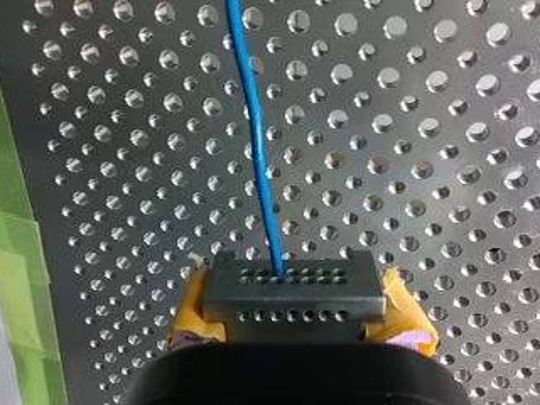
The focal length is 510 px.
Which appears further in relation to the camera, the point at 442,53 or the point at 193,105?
the point at 193,105

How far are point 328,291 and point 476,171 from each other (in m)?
0.141

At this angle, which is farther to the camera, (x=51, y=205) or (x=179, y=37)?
(x=51, y=205)

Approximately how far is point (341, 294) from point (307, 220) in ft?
0.475

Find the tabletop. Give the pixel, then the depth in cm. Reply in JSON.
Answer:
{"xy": [471, 210], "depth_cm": 23.5}

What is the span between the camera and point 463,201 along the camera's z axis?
0.768 ft

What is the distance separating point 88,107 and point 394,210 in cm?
16.1

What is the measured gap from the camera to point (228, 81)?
0.236 metres

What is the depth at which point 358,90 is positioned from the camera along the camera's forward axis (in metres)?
0.223

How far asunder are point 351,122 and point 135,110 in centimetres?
10.7

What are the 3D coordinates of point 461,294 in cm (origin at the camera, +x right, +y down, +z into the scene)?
(9.8, 4.7, 25.7)

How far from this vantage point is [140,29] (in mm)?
235

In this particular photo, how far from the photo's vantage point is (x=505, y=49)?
201 millimetres

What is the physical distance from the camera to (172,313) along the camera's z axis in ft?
1.030

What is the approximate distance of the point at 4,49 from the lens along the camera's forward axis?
0.845ft

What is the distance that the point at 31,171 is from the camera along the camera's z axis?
28.9cm

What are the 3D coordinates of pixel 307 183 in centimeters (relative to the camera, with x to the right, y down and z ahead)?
(1.9, -1.0, 24.9)

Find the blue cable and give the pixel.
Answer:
[257,152]
